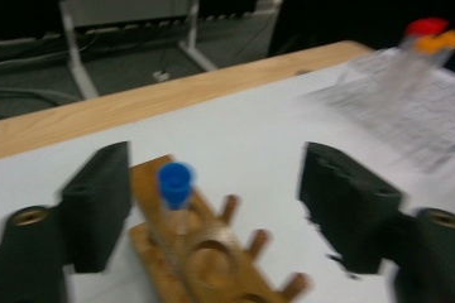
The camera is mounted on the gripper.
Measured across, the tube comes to 1 cm.
